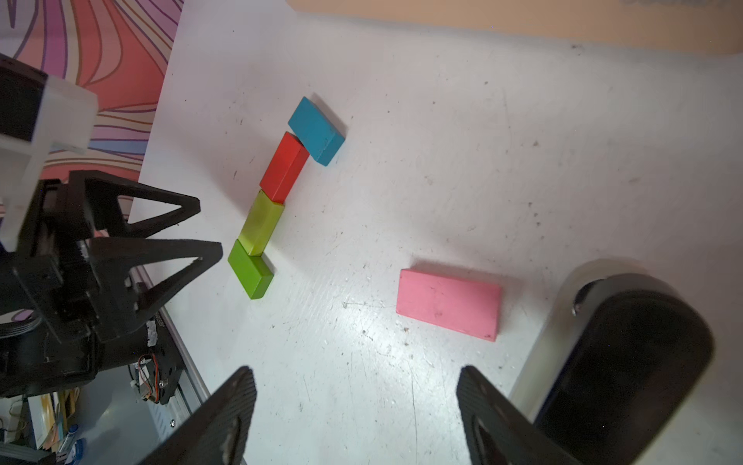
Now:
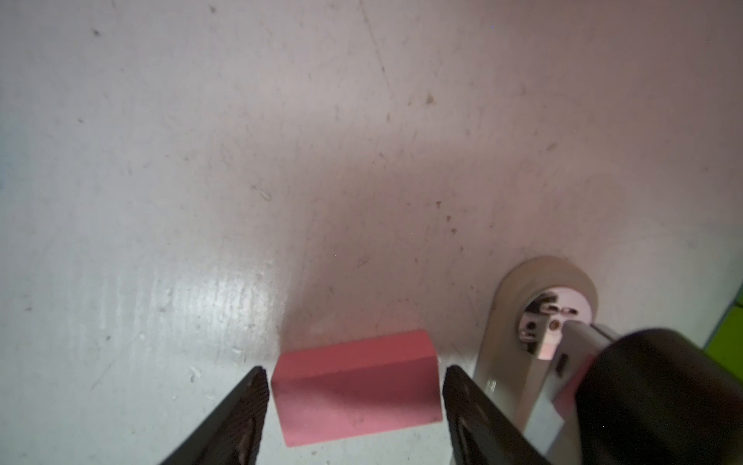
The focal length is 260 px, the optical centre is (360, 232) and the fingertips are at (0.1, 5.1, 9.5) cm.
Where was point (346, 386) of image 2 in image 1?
[438, 288]
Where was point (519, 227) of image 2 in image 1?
[596, 233]
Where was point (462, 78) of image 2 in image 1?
[561, 133]
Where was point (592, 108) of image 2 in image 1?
[680, 158]
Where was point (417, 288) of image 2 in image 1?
[503, 256]
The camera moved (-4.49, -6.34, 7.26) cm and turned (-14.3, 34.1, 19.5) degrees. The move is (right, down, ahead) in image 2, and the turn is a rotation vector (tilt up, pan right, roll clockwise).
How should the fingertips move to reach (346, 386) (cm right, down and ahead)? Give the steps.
In image 1: (438, 288)
Lens distortion: small
With the camera's turn undone = (438, 288) rotated by (14.3, -34.1, -19.5) degrees = (284, 220)
Parallax in y = 220 - 386 = -166 px
Pixels from centre = 220 - 232 = -12 px
Depth = (focal length * move down - pixels from centre * move ahead) / parallax = (260 * (-6.34) - (-12) * 7.26) / (-166) = (-1648.4 - (-87.12)) / (-166) = -1561.28 / (-166) = 9.4 cm
Right of the camera: about -0.5 cm
Down from the camera: about 5.2 cm
Offset = (right, down, depth) - fingertips = (-0.5, 5.2, 9.4) - (0.1, 5.1, 9.5) = (-0.6, 0.1, -0.1) cm
If I closed now, would that point be between the fingertips? yes
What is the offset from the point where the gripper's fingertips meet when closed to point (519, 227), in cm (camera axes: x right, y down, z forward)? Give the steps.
In image 1: (596, 233)
Lens distortion: small
With the camera's turn undone = (596, 233) rotated by (14.3, -34.1, -19.5) degrees = (385, 134)
Parallax in x = 385 - 519 = -134 px
Pixels from centre = 385 - 360 = 25 px
Depth = (focal length * move right - pixels from centre * move ahead) / parallax = (260 * (-4.49) - 25 * 7.26) / (-134) = (-1167.4 - 181.5) / (-134) = -1348.9 / (-134) = 10.1 cm
Right of the camera = (x - centre x) * depth / focal length = (519 - 360) * 10.1 / 260 = 6.2 cm
Down from the camera = (y - centre y) * depth / focal length = (227 - 232) * 10.1 / 260 = -0.2 cm
Offset = (right, down, depth) - fingertips = (6.2, -0.2, 10.1) - (0.1, 5.1, 9.5) = (6.1, -5.3, 0.6) cm
If I closed now, would that point be between the fingertips? no
